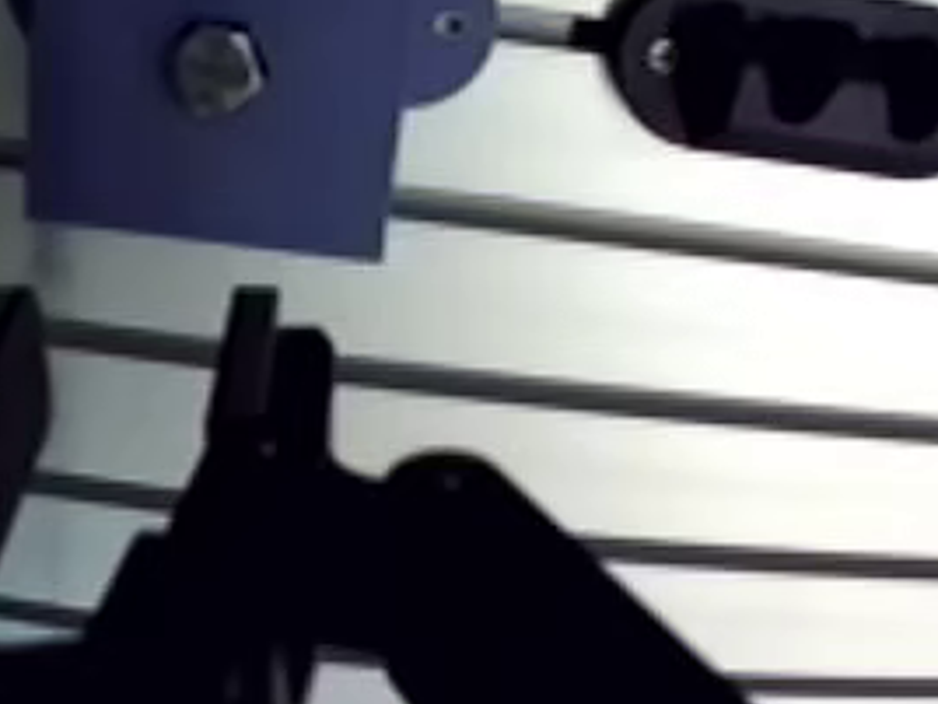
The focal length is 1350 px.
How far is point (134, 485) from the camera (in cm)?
38.2
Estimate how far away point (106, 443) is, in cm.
37.2
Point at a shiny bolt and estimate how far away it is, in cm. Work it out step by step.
Position in the image: (211, 64)
Endpoints: (173, 71), (264, 71)
Size in the image = 264 - 173 = 91 px
Actual size ~ 1.8 cm
Distance from the camera = focal length * actual size / size in the image = 1350 * 1.8 / 91 = 26.7 cm
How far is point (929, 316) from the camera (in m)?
0.354
